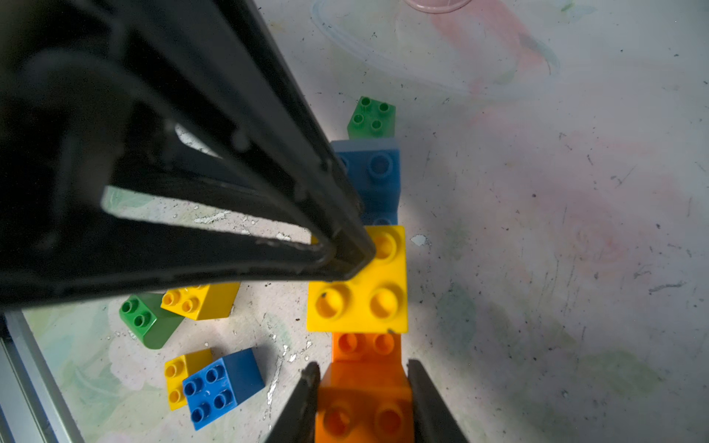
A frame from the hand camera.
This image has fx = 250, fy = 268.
Prompt: If the two objects switched spots, which would shift right in the camera's view, the orange brick located at x=365, y=397 or the blue brick located at x=227, y=382?
Response: The blue brick

Prompt: When painting this scene from back to front, would the blue brick located at x=227, y=382 be painted after the orange brick located at x=365, y=397?
Response: No

Prompt: Seen by the camera, which item is not farther right, the green brick located at x=372, y=119 or the blue brick located at x=227, y=382?
Response: The blue brick

Prompt: If a vertical line is drawn on the image halfway between the orange brick located at x=365, y=397 and the yellow brick located at x=205, y=302, is the yellow brick located at x=205, y=302 to its right or left?
Response: Left

Prompt: Which side of the photo is the yellow brick located at x=205, y=302 not on, left or right?
Response: Right

